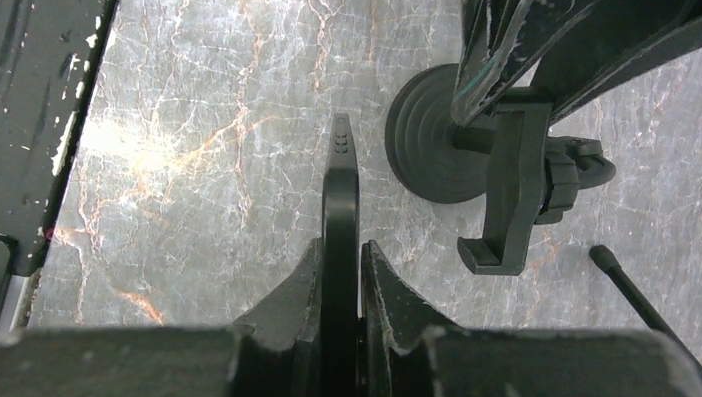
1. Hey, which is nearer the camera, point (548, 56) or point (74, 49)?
point (548, 56)
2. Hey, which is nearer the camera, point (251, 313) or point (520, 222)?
point (251, 313)
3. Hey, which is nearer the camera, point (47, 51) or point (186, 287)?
point (47, 51)
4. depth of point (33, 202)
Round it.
30 centimetres
